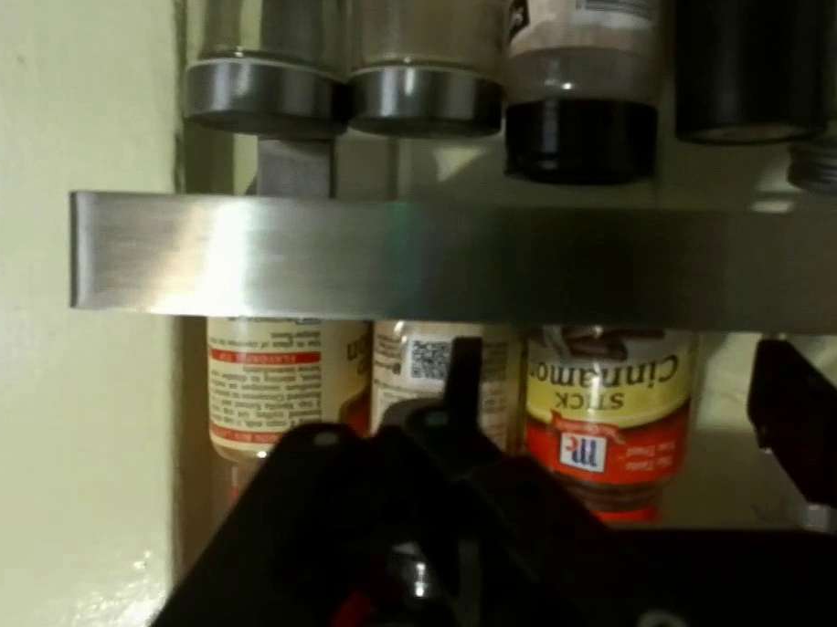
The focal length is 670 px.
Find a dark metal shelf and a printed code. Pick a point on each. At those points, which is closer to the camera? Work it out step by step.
Dark metal shelf: at (542, 259), depth ≈ 13.4 cm
Printed code: at (495, 371), depth ≈ 17.5 cm
Compare the depths: 13.4 < 17.5
Closer to the camera: dark metal shelf
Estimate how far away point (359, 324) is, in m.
0.187
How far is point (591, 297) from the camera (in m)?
0.134
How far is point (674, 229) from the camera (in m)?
0.133
